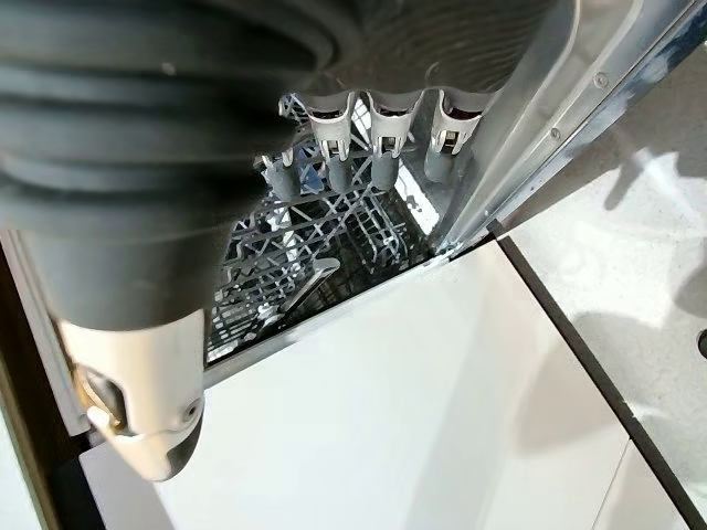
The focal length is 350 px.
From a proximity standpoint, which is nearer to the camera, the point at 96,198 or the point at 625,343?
the point at 96,198

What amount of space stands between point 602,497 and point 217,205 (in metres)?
0.784

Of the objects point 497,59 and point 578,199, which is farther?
point 578,199

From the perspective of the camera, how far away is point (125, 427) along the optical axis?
0.084m

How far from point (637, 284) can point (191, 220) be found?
2.725ft

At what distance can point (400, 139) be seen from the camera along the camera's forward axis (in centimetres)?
16.2

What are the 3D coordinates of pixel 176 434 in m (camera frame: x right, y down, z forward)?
(-0.043, 0.041, 0.093)

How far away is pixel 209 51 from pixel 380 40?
0.116 ft

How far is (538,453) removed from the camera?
0.552 metres

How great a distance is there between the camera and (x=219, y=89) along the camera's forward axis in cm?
5.2

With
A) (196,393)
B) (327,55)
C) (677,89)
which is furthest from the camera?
(677,89)

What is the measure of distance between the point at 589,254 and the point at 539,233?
0.103 meters

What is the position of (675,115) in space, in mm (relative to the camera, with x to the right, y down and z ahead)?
(528, -260, 536)

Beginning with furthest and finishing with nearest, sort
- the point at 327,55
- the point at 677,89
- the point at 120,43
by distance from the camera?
the point at 677,89 > the point at 327,55 > the point at 120,43

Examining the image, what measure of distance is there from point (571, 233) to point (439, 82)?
0.775m

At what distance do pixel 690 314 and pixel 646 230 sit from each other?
0.162 metres

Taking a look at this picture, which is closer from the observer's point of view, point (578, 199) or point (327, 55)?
point (327, 55)

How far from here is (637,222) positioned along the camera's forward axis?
2.046 ft

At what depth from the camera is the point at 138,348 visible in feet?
0.243

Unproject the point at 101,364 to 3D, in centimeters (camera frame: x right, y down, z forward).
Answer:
(-5.0, 1.8, 7.4)

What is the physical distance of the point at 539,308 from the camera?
76.5cm

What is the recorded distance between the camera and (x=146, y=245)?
6.0 centimetres

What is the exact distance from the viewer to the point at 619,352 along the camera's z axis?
0.710 metres
